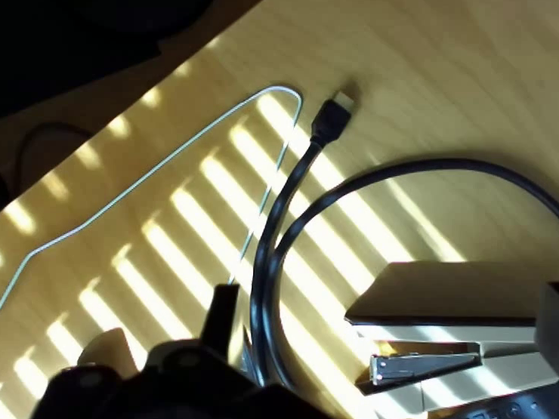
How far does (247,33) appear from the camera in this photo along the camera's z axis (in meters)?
0.39

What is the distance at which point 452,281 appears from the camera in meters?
0.37

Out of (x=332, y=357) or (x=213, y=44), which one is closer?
(x=332, y=357)

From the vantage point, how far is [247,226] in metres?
0.36

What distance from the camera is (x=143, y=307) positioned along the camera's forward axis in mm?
353

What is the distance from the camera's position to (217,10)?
3.808ft

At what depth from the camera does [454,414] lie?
1.106 feet

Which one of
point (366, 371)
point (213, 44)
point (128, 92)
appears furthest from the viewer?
point (128, 92)

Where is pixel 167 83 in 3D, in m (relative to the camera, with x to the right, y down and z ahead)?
(-0.075, -0.084, 0.376)

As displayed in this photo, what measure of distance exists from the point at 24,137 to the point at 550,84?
0.99m

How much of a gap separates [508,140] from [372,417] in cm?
21.2

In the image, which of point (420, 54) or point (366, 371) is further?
point (420, 54)

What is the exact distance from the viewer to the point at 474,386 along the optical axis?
0.33 metres

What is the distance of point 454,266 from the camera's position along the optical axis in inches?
14.60

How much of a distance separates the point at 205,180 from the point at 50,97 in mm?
871

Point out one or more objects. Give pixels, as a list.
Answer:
- thin wire (82, 226)
- black cable (445, 163)

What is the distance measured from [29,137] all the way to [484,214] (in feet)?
3.17

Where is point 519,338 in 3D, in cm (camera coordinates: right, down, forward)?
(14.6, 7.9, 33.2)
